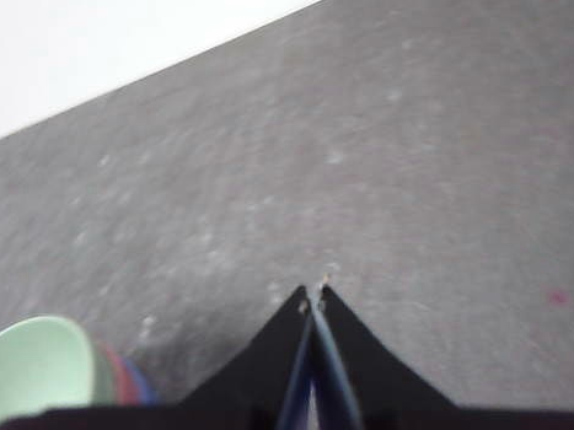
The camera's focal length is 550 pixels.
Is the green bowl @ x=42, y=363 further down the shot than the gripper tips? yes
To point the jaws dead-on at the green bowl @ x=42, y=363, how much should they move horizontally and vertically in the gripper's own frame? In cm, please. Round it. 17cm left; 16cm down
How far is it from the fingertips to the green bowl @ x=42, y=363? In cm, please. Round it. 29cm
